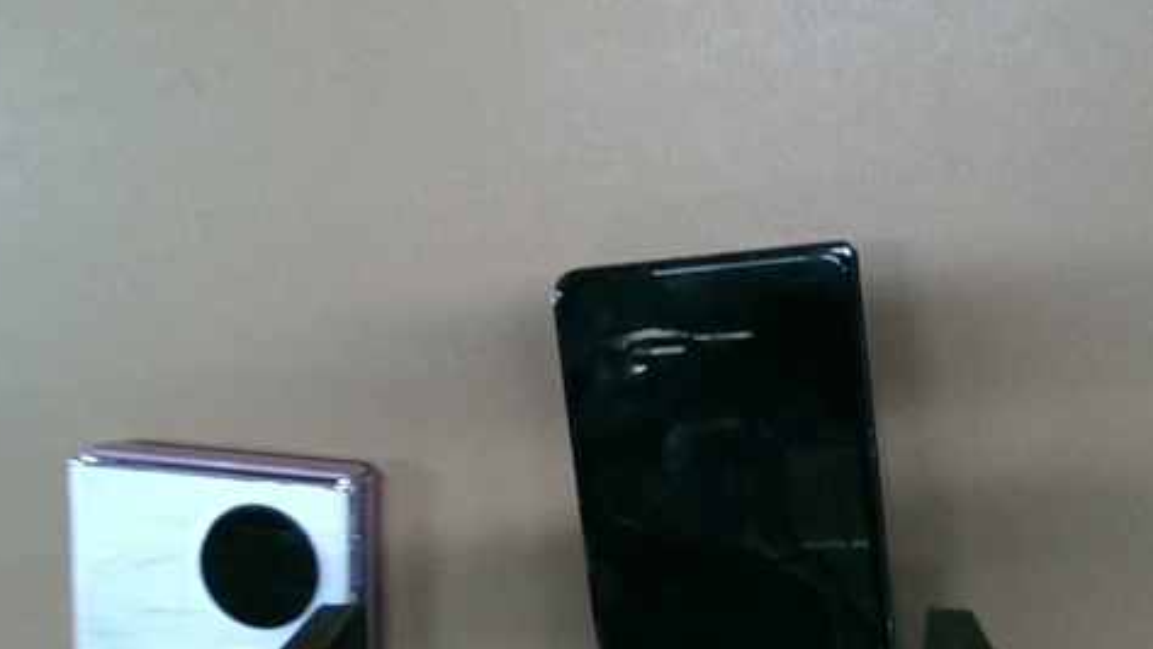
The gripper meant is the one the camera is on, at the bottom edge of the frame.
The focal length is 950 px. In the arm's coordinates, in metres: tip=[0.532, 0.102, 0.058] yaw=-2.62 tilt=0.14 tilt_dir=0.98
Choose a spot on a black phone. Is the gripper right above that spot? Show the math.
Black phone: pixel (718, 407)
Spot straight below the gripper: (691, 510)
Offset right in the image ≈ 0.006 m
Offset up in the image ≈ 0.024 m
Image right, in the arm's axes = (cos(yaw), sin(yaw)) = (cos(-2.62), sin(-2.62)) = (-0.867, -0.498)
Image up, in the arm's axes = (-sin(yaw), cos(yaw)) = (0.498, -0.867)
Move = offset right × image right + offset up × image up = 0.006 × (-0.867, -0.498) + 0.024 × (0.498, -0.867) = (0.007, -0.024) m
Goal = tip + move = (0.532, 0.102) + (0.007, -0.024) = (0.539, 0.078) m
Length of the move = √(0.007² + (-0.024)²) = 0.025 m
Lined up (within 0.02 m)? 0.025 ≥ 0.02, so no
